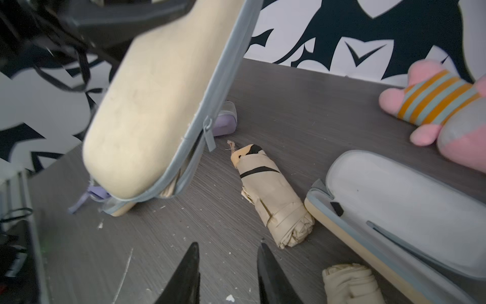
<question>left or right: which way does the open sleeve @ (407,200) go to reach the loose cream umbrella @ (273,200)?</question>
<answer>Left</answer>
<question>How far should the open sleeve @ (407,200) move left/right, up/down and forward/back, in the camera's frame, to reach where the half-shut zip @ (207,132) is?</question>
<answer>0.266 m left, then 0.076 m up, then 0.129 m back</answer>
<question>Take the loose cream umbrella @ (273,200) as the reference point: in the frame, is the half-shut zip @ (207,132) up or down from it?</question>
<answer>Up</answer>
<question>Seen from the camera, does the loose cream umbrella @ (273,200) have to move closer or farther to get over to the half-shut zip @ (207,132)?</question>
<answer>Closer</answer>
